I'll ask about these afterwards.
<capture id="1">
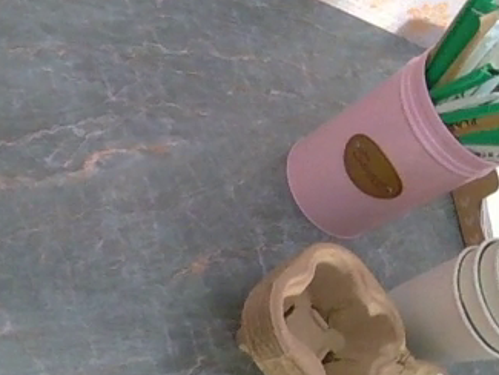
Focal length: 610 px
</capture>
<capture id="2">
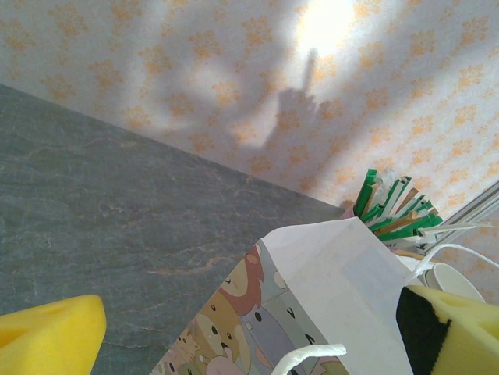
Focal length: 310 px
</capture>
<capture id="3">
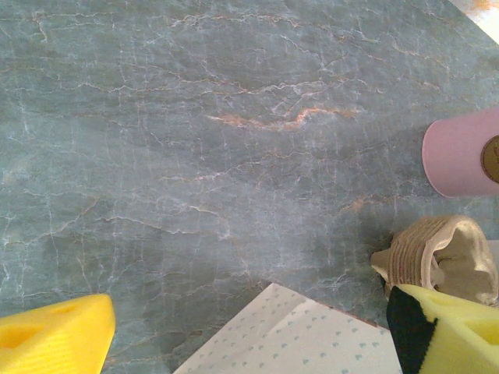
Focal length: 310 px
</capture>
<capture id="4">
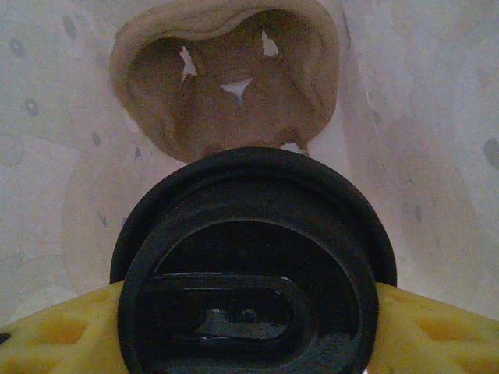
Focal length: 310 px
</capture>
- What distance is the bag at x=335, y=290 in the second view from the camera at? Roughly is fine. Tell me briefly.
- Maybe 181 mm.
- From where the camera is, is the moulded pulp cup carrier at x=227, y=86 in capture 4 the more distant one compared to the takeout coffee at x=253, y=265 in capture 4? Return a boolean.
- True
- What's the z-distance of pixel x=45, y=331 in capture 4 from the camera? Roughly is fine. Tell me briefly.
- Roughly 69 mm from the viewpoint.
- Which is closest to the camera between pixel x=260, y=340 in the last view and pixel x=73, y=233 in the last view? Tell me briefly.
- Going with pixel x=260, y=340 in the last view.
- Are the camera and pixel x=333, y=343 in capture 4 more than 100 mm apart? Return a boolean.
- False
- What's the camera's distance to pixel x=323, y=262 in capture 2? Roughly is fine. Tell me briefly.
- It's 194 mm away.
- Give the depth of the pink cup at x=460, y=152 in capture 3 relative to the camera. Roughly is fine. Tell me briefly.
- Roughly 350 mm.
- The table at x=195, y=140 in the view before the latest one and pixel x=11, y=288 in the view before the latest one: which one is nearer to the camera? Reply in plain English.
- Should be pixel x=11, y=288 in the view before the latest one.
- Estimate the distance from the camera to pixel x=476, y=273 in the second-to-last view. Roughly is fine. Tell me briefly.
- The depth is 309 mm.
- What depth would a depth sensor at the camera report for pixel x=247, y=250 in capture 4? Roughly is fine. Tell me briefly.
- Somewhere near 76 mm.
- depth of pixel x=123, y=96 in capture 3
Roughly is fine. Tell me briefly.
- About 234 mm.
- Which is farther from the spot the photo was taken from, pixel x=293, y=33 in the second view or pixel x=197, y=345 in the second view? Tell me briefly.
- Pixel x=293, y=33 in the second view, by depth.
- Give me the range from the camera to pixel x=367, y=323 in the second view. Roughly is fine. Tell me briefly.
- Roughly 173 mm from the viewpoint.
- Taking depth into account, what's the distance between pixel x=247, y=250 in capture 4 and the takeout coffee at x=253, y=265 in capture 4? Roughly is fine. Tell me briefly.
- That's roughly 4 mm.
